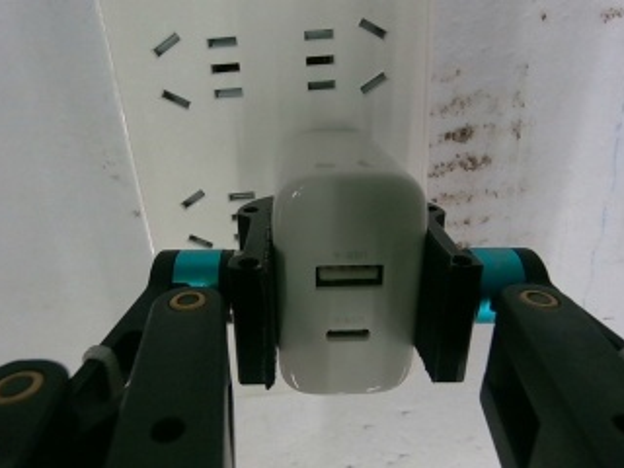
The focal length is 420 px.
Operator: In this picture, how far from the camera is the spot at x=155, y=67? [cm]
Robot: approx. 11.0 centimetres
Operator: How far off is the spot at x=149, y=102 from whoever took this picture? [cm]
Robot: approx. 11.3 centimetres
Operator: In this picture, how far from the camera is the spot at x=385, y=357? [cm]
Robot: approx. 9.8 centimetres
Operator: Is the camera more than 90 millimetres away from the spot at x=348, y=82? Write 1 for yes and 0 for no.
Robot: 1
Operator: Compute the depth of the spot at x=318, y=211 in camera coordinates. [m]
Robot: approx. 0.087 metres
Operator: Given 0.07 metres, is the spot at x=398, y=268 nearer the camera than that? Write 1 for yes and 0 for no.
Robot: 0
